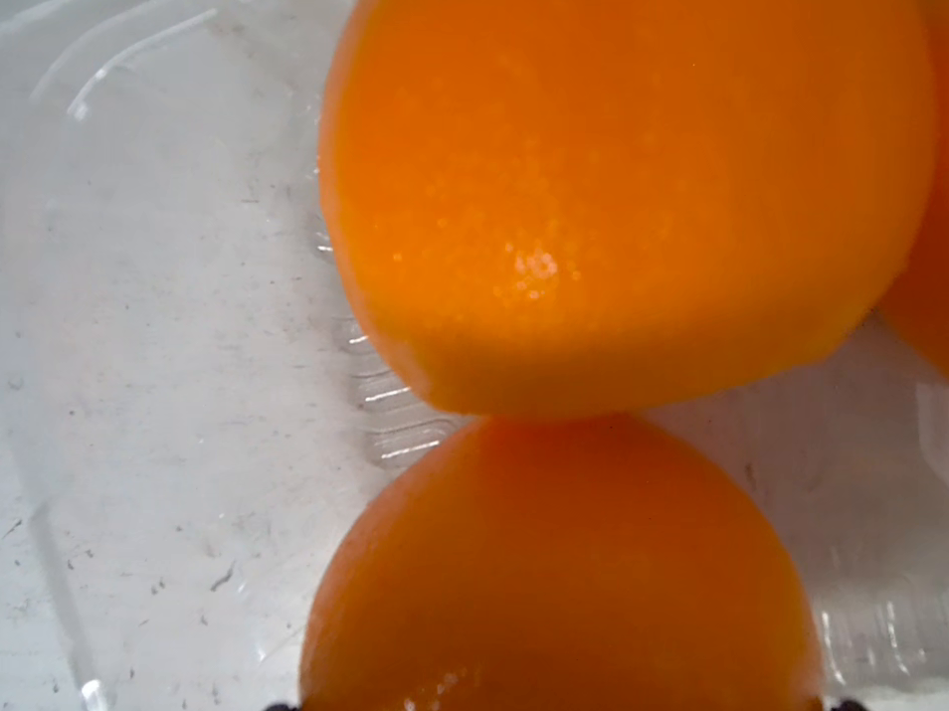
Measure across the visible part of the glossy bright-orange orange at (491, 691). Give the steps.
Real size ~ 6.8 cm
Edges: (302, 697), (819, 682)
Size in the image = sqrt((819 - 302)**2 + (697 - 682)**2) = 517 px
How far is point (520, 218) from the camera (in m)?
0.07
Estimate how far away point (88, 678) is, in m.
0.17
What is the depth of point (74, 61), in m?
0.15
